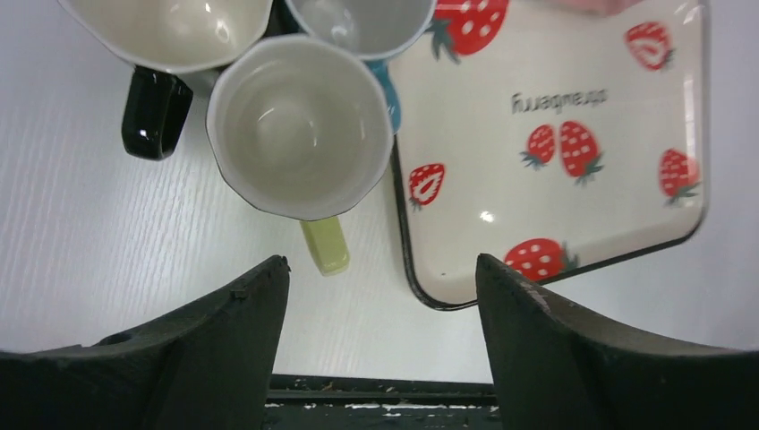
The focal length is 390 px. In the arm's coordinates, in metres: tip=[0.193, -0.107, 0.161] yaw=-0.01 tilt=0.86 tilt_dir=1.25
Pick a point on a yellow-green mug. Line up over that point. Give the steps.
Yellow-green mug: at (300, 125)
Going straight down, the gripper lands at: (346, 244)
Offset right in the image ≈ -0.011 m
Offset up in the image ≈ 0.073 m
Image right, in the arm's axes = (cos(yaw), sin(yaw)) = (cos(-0.01), sin(-0.01)) = (1.000, -0.010)
Image up, in the arm's axes = (-sin(yaw), cos(yaw)) = (0.010, 1.000)
Move = offset right × image right + offset up × image up = -0.011 × (1.000, -0.010) + 0.073 × (0.010, 1.000) = (-0.010, 0.073) m
Target = tip + move = (0.193, -0.107) + (-0.010, 0.073) = (0.183, -0.034) m
Length of the move = √((-0.010)² + 0.073²) = 0.074 m
Already lined up (within 0.02 m)? 0.074 ≥ 0.02, so no
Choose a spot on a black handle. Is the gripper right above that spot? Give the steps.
Black handle: at (156, 115)
Going straight down, the gripper lands at: (346, 244)
Offset right in the image ≈ -0.084 m
Offset up in the image ≈ 0.061 m
Image right, in the arm's axes = (cos(yaw), sin(yaw)) = (cos(-0.01), sin(-0.01)) = (1.000, -0.010)
Image up, in the arm's axes = (-sin(yaw), cos(yaw)) = (0.010, 1.000)
Move = offset right × image right + offset up × image up = -0.084 × (1.000, -0.010) + 0.061 × (0.010, 1.000) = (-0.083, 0.062) m
Target = tip + move = (0.193, -0.107) + (-0.083, 0.062) = (0.110, -0.045) m
Length of the move = √((-0.083)² + 0.062²) = 0.104 m
Lined up (within 0.02 m)? 0.104 ≥ 0.02, so no
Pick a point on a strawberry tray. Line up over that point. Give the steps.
Strawberry tray: at (618, 206)
Going straight down, the gripper lands at: (346, 244)
Offset right in the image ≈ 0.305 m
Offset up in the image ≈ 0.008 m
Image right, in the arm's axes = (cos(yaw), sin(yaw)) = (cos(-0.01), sin(-0.01)) = (1.000, -0.010)
Image up, in the arm's axes = (-sin(yaw), cos(yaw)) = (0.010, 1.000)
Move = offset right × image right + offset up × image up = 0.305 × (1.000, -0.010) + 0.008 × (0.010, 1.000) = (0.305, 0.005) m
Target = tip + move = (0.193, -0.107) + (0.305, 0.005) = (0.498, -0.102) m
Length of the move = √(0.305² + 0.005²) = 0.305 m
Already lined up (within 0.02 m)? 0.305 ≥ 0.02, so no
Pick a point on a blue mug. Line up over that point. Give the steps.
Blue mug: at (358, 22)
Going straight down, the gripper lands at: (346, 244)
Offset right in the image ≈ 0.033 m
Offset up in the image ≈ 0.148 m
Image right, in the arm's axes = (cos(yaw), sin(yaw)) = (cos(-0.01), sin(-0.01)) = (1.000, -0.010)
Image up, in the arm's axes = (-sin(yaw), cos(yaw)) = (0.010, 1.000)
Move = offset right × image right + offset up × image up = 0.033 × (1.000, -0.010) + 0.148 × (0.010, 1.000) = (0.034, 0.148) m
Target = tip + move = (0.193, -0.107) + (0.034, 0.148) = (0.227, 0.041) m
Length of the move = √(0.034² + 0.148²) = 0.152 m
Already lined up (within 0.02 m)? 0.152 ≥ 0.02, so no
